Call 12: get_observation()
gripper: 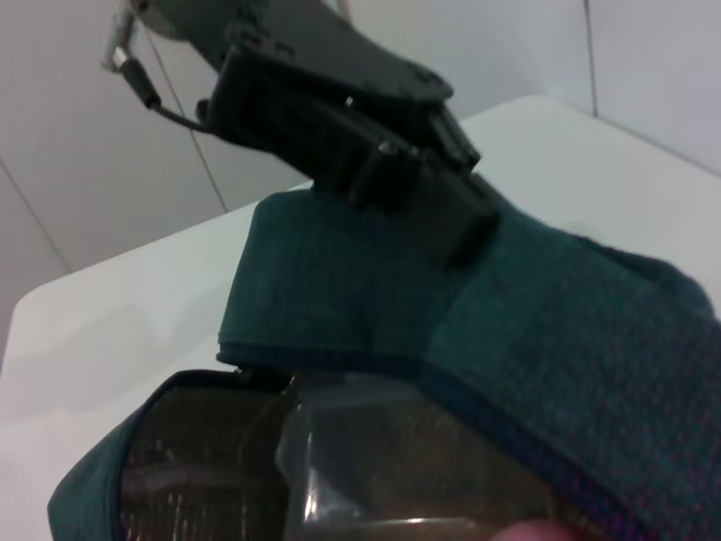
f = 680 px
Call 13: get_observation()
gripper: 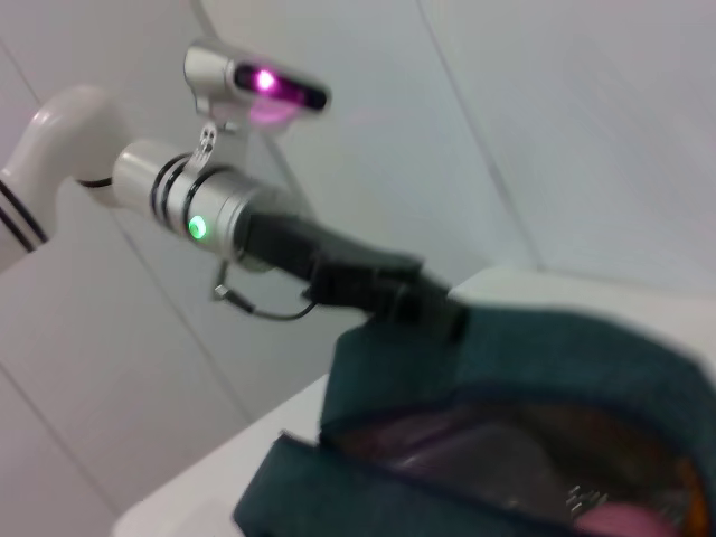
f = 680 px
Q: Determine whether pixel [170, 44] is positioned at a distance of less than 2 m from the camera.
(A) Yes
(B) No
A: (A)
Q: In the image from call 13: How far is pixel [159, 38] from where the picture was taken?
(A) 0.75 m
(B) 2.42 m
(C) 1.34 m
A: (C)
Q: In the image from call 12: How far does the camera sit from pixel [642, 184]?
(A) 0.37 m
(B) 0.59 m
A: (B)
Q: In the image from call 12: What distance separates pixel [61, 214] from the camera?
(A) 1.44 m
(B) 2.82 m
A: (A)
